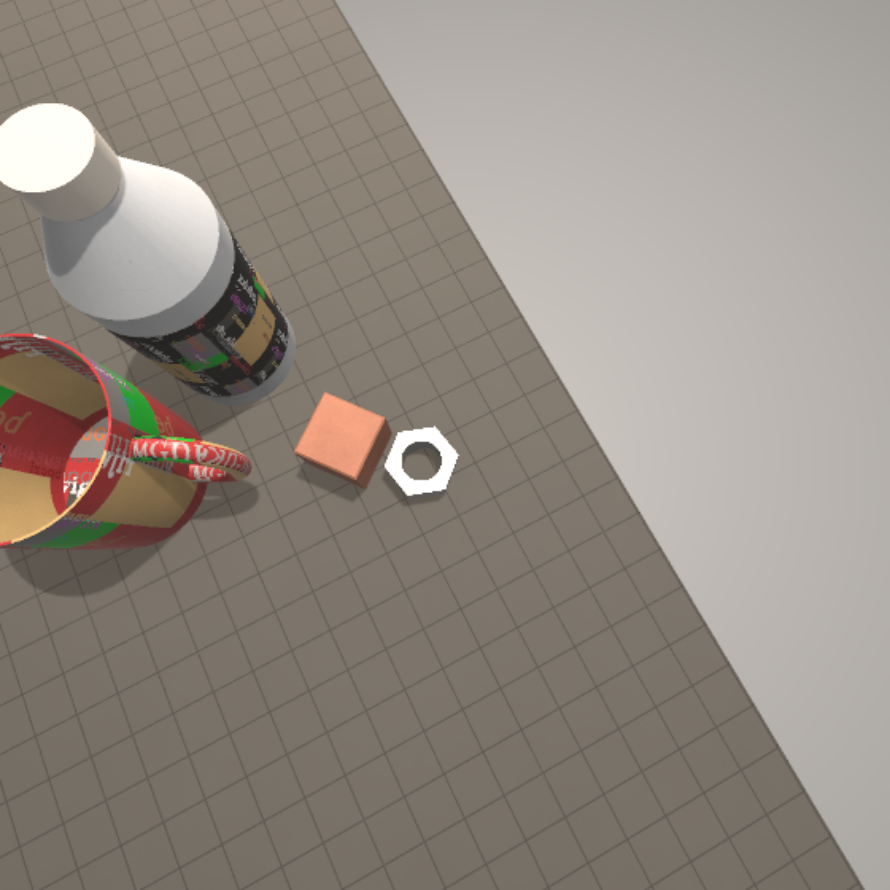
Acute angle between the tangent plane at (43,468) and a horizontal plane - 87 degrees
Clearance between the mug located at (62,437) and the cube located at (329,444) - 0.019 m
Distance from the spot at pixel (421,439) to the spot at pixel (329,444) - 0.046 m
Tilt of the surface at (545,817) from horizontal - 0 degrees
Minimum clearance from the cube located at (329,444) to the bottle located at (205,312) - 0.035 m
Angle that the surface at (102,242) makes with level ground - 57 degrees
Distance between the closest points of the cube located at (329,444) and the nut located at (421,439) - 0.006 m
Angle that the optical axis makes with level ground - 77 degrees
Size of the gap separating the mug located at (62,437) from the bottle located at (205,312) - 0.013 m
